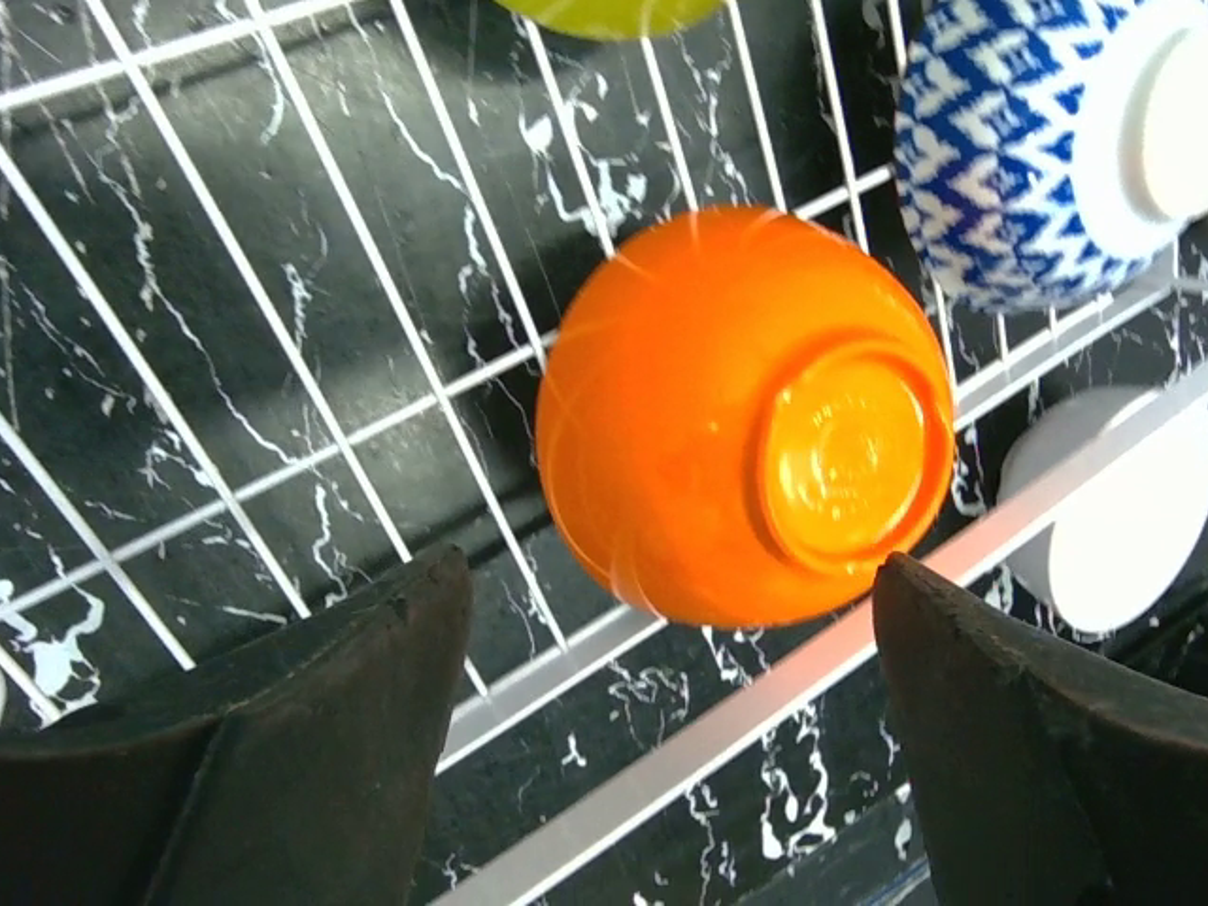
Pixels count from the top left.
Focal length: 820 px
The physical width of the orange bowl at 744,416 comes out to 0.102 m.
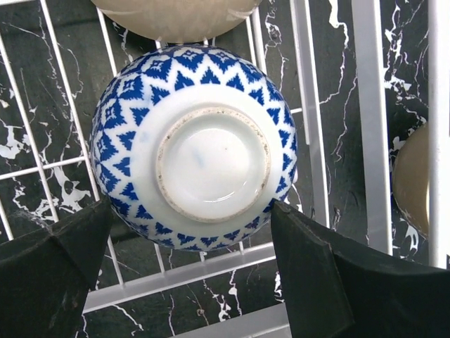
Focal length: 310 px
The physical width of the blue-and-white patterned bowl at 193,144 comes out to 0.092 m.
